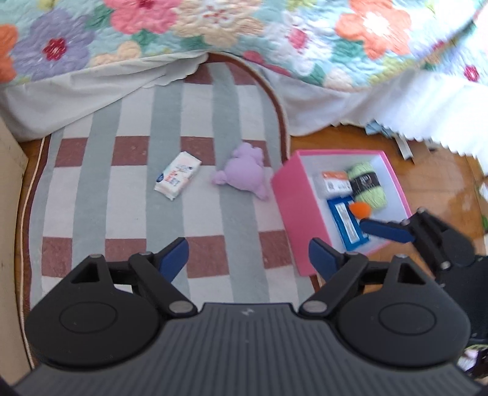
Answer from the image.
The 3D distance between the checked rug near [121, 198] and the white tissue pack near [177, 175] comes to 4.3 in.
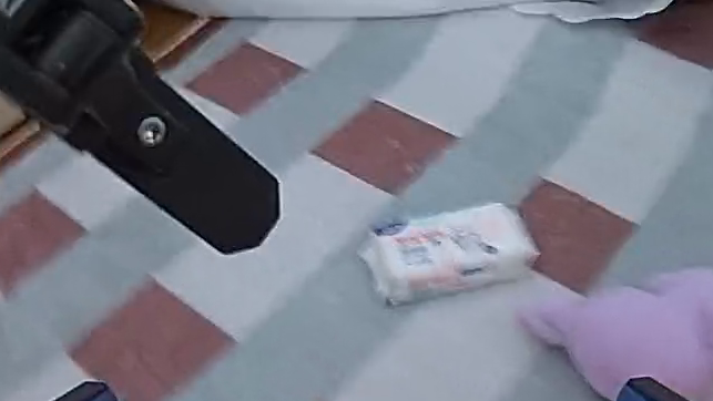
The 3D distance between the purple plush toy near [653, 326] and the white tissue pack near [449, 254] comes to 4.7 in.
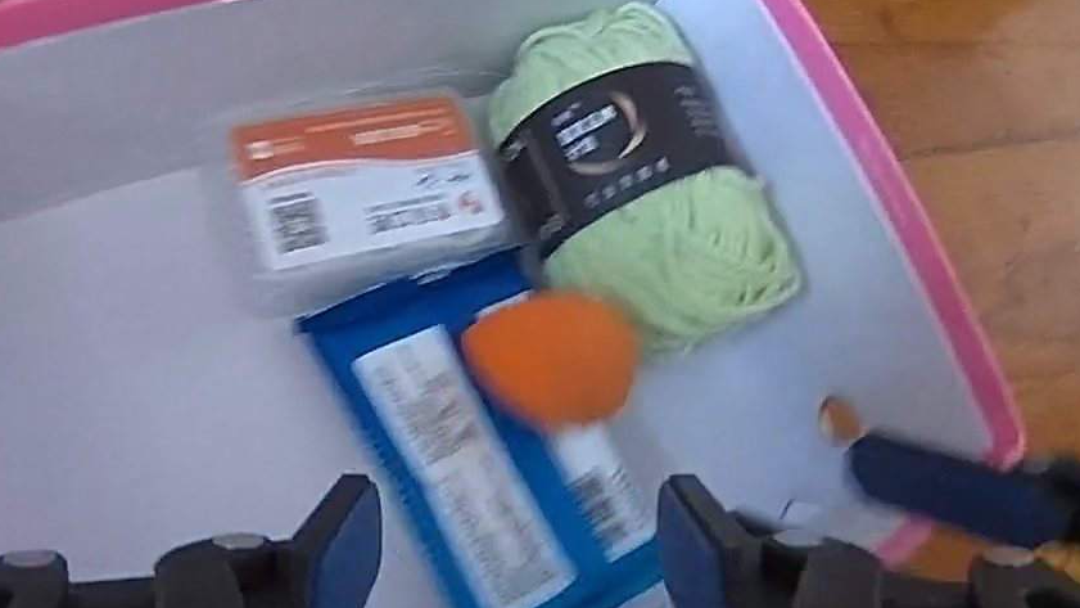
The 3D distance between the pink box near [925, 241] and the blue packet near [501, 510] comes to 6.1 in.
